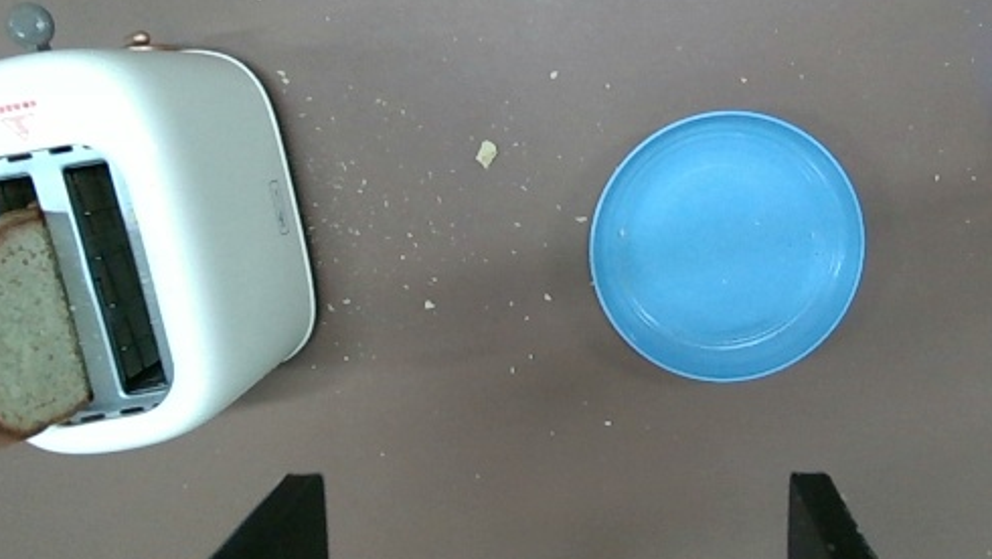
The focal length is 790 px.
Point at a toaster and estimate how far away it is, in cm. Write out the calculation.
Pixel: (146, 148)
Endpoints: (85, 49), (180, 432)
Apparent size = √((180 - 85)² + (432 - 49)²) = 395 px
Physical size ≈ 21.2 cm
Depth = focal length × physical size / apparent size = 790 × 21.2 / 395 = 42.4 cm
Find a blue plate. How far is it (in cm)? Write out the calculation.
Pixel: (727, 235)
Endpoints: (593, 263), (864, 229)
Apparent size = √((864 - 593)² + (263 - 229)²) = 273 px
Physical size ≈ 19.9 cm
Depth = focal length × physical size / apparent size = 790 × 19.9 / 273 = 57.6 cm
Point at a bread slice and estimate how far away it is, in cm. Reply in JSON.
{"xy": [21, 367], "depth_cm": 38.3}
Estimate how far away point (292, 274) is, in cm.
53.8
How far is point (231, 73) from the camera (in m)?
0.52
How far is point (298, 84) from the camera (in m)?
0.56
